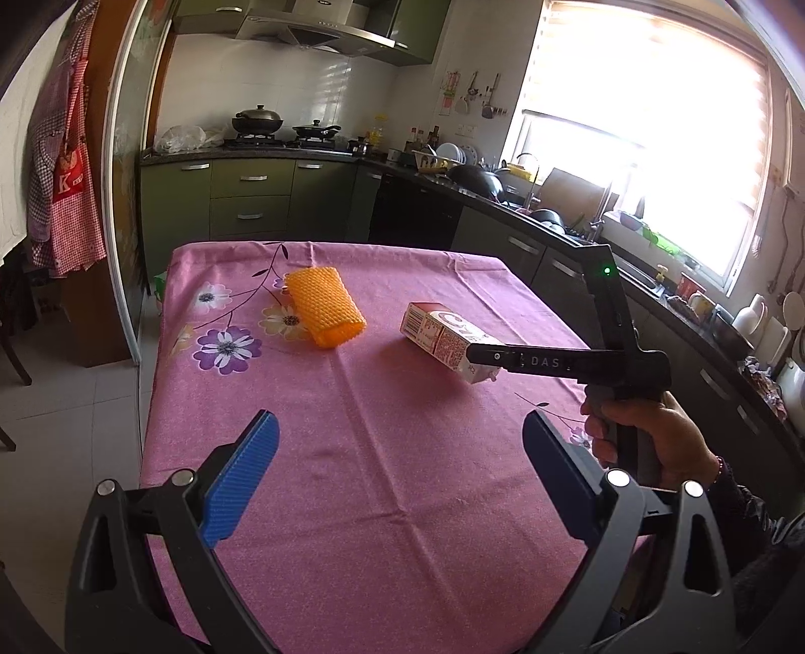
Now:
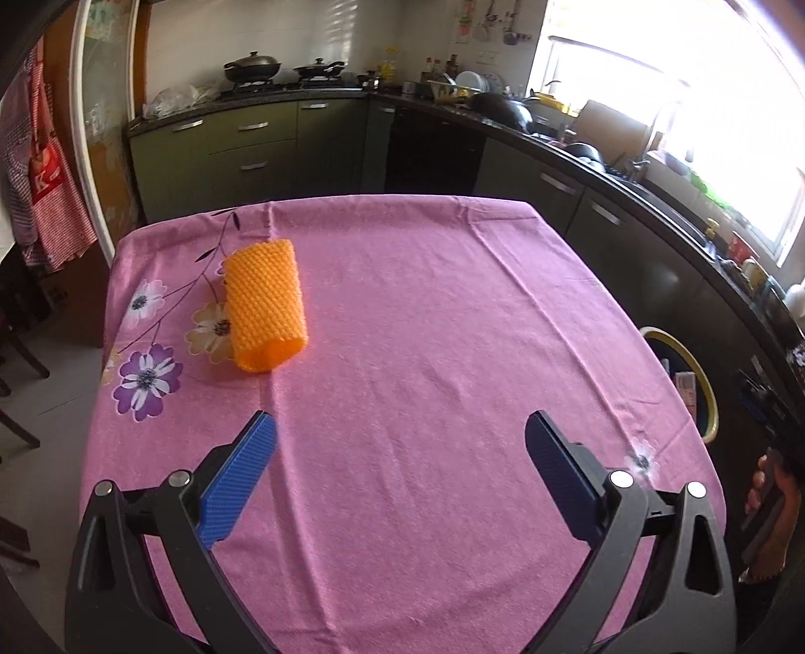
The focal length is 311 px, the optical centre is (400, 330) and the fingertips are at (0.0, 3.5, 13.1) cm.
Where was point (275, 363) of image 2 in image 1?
[340, 342]
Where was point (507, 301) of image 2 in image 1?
[487, 321]
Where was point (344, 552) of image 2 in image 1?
[404, 453]
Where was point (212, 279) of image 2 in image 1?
[271, 289]
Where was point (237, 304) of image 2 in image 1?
[309, 302]
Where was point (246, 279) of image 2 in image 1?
[311, 288]
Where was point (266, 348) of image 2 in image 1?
[341, 327]
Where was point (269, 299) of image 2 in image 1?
[334, 300]
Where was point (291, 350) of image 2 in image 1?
[355, 331]
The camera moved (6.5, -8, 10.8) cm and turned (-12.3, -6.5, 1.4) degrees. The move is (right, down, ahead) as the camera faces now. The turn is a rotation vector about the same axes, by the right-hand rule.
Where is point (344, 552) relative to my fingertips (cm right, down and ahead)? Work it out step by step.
Same point in image 1: (404, 453)
Lens distortion: too large to triangulate
Depth by eye ≈ 14.2 cm
Right of the camera ≈ -3.2 cm
Down from the camera ≈ 12.7 cm
Offset = (right, down, depth) - fingertips = (-3.2, 12.7, 14.2) - (0.0, 3.5, 13.1) = (-3.2, 9.2, 1.1) cm
If I closed now, would that point be between the fingertips? no
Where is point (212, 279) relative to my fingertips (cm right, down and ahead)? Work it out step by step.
Same point in image 1: (271, 289)
Lens distortion: too large to triangulate
Depth by eye ≈ 27.5 cm
Right of the camera ≈ -19.4 cm
Down from the camera ≈ -5.3 cm
Offset = (right, down, depth) - fingertips = (-19.4, -5.3, 27.5) - (0.0, 3.5, 13.1) = (-19.4, -8.8, 14.4) cm
If I closed now, would that point be between the fingertips? no
